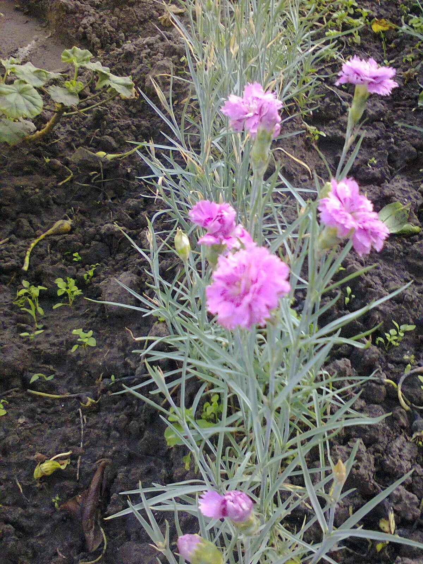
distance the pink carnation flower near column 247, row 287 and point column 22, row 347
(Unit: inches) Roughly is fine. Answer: 12 inches
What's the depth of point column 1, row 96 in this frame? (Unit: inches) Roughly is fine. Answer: 26 inches
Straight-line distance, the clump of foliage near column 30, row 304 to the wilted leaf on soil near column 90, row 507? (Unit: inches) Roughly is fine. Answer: 8 inches
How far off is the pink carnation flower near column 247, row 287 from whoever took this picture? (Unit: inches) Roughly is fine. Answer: 12 inches
